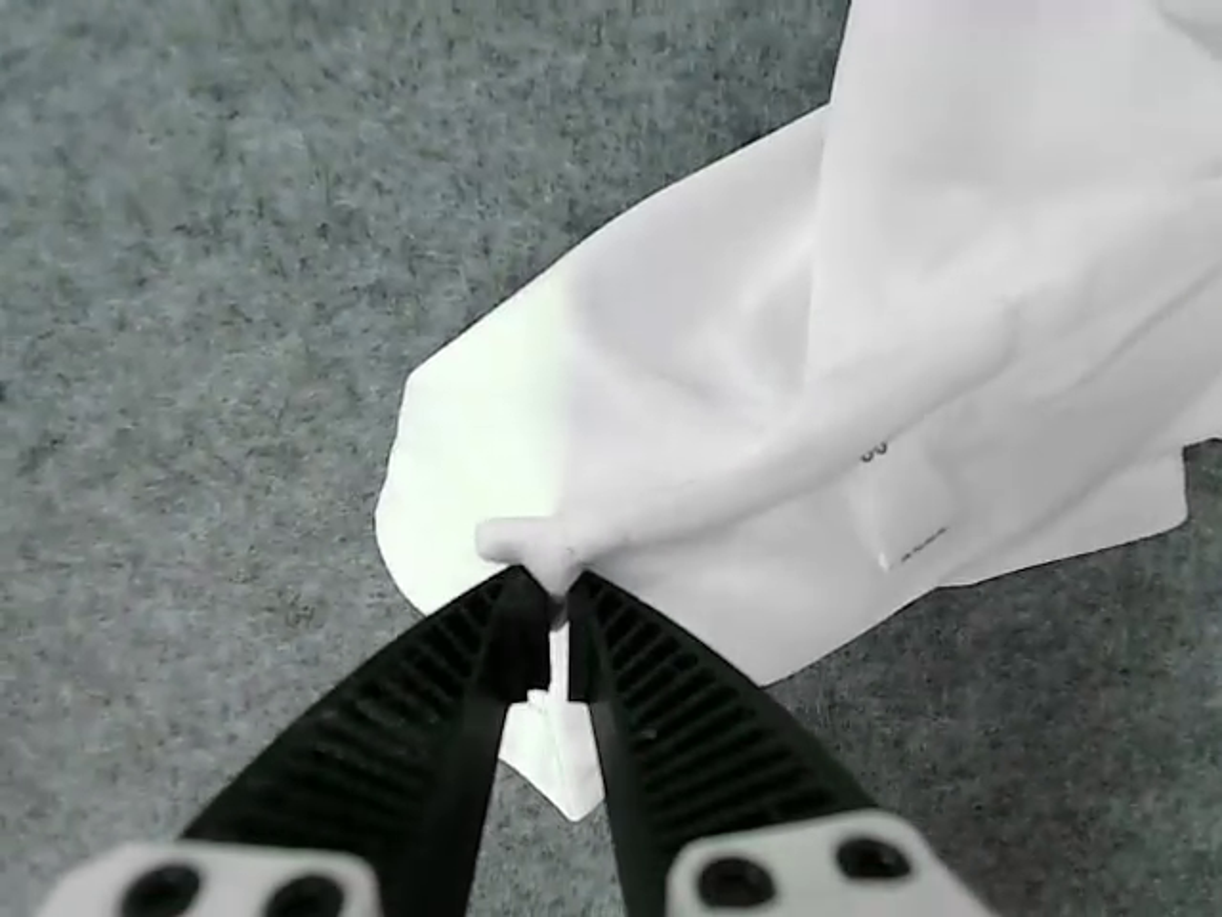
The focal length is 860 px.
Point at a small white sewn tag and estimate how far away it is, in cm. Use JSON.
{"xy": [905, 507], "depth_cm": 15.5}
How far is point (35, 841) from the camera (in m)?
0.19
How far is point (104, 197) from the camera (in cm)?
16.5
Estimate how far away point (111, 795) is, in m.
0.19
